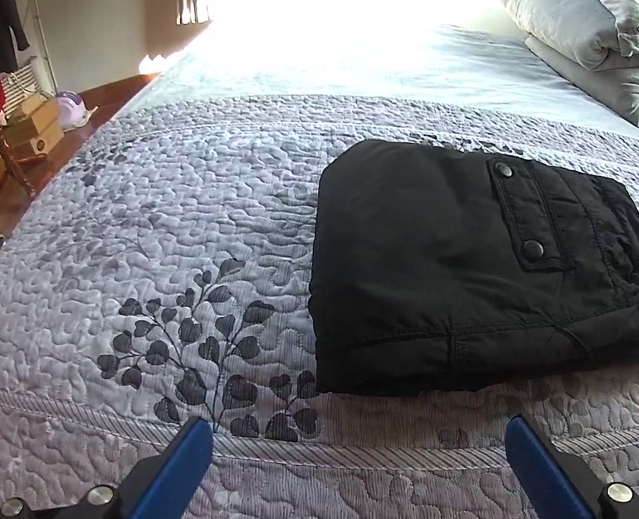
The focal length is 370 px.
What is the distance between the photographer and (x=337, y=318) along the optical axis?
220 mm

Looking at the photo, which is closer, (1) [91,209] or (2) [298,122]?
(1) [91,209]

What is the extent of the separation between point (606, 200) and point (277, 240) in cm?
34.2

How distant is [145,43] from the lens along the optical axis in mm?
1725

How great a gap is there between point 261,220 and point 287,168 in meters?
0.114

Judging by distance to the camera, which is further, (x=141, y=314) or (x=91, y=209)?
(x=91, y=209)

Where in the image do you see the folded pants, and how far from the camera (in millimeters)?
(467, 263), 250 millimeters

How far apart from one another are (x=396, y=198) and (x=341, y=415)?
169 millimetres

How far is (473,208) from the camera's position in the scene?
279 millimetres

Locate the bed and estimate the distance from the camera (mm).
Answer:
[299,502], 202 mm

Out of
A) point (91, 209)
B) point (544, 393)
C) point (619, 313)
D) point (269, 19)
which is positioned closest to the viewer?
point (619, 313)

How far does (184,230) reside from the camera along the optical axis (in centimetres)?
37.9

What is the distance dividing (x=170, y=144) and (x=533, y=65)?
108.2cm

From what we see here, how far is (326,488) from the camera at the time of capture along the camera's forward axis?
209mm

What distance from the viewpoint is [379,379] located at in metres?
0.202

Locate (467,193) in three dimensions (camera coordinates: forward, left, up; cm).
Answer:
(28.7, -12.3, 5.9)

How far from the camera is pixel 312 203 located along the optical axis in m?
0.405

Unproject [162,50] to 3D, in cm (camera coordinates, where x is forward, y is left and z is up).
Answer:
(174.5, 93.1, 124.5)

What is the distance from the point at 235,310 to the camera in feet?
0.988
